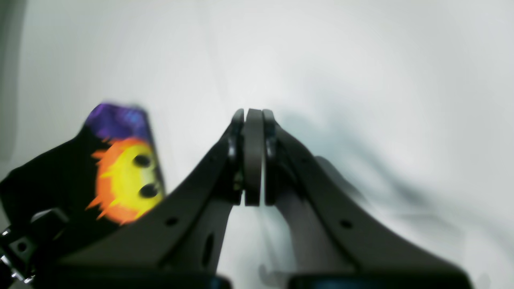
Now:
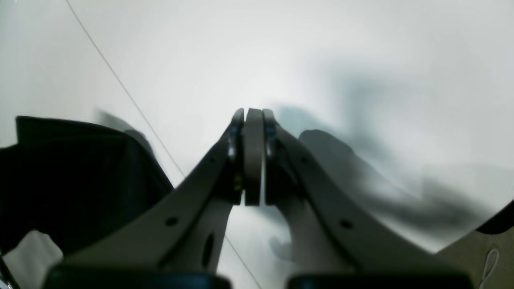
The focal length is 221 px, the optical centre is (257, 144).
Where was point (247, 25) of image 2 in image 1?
[379, 85]
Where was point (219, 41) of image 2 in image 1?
[341, 88]
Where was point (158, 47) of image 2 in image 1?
[270, 65]
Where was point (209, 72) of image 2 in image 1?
[319, 112]
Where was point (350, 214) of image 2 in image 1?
on the gripper
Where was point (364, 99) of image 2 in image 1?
[477, 206]
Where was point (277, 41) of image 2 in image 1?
[406, 113]
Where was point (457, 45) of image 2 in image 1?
out of view
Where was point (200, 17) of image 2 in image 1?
[329, 55]
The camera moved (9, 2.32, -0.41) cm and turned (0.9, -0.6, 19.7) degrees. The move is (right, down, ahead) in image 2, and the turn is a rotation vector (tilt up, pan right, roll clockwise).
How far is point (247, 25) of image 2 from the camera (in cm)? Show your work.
In image 1: (379, 85)
Lens distortion: small
Corrected for the turn = (379, 85) rotated by (-0.9, 0.6, -19.7) degrees = (355, 50)
Disparity in x = 355 − 247 = 108 px
Pixels from centre = 355 − 257 = 98 px
Depth = (focal length × move right − pixels from centre × move ahead) ÷ disparity = (221 × 9 − 98 × (-0.41)) ÷ 108 = (1989 − (-40.18)) ÷ 108 = 2029.18 ÷ 108 = 18.8 cm
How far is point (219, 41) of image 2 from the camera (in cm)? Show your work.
In image 1: (341, 88)
Lens distortion: small
Corrected for the turn = (341, 88) rotated by (-0.9, 0.6, -19.7) degrees = (320, 66)
Disparity in x = 320 − 219 = 101 px
Pixels from centre = 320 − 257 = 63 px
Depth = (focal length × move right − pixels from centre × move ahead) ÷ disparity = (221 × 9 − 63 × (-0.41)) ÷ 101 = (1989 − (-25.83)) ÷ 101 = 2014.83 ÷ 101 = 19.9 cm
